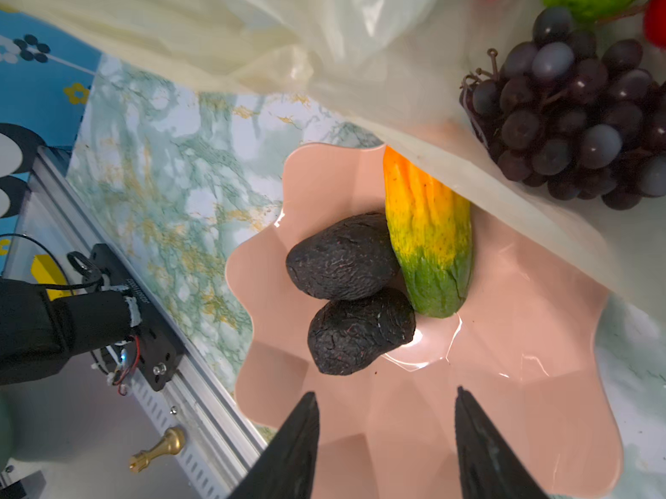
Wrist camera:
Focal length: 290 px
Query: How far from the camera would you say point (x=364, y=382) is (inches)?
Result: approximately 9.3 inches
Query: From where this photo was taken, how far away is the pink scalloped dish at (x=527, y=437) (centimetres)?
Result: approximately 15.0 centimetres
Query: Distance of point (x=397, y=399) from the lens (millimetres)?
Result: approximately 223 millimetres
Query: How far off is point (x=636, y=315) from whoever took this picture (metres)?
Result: approximately 0.148 metres
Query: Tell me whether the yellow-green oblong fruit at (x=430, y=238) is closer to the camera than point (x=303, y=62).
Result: no
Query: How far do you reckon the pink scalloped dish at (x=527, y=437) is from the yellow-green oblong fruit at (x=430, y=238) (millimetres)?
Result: approximately 125 millimetres
